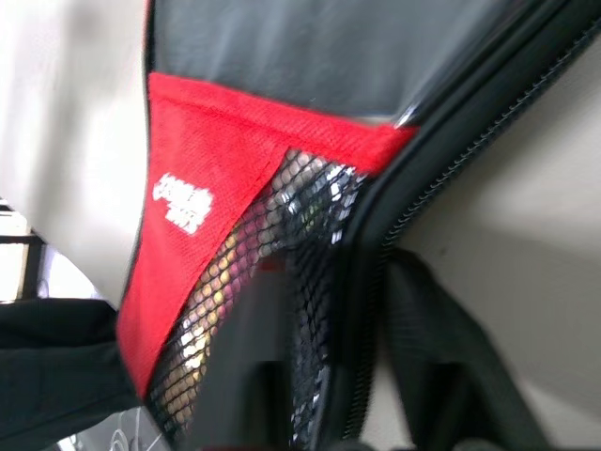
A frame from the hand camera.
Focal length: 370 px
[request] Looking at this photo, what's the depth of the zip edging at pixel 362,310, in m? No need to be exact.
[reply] 0.09
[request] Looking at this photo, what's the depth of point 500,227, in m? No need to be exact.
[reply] 0.09
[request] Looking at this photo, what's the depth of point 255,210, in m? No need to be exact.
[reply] 0.11
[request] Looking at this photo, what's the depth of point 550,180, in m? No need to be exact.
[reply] 0.08
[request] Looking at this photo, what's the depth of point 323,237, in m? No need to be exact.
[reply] 0.09
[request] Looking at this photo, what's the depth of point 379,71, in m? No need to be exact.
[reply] 0.09
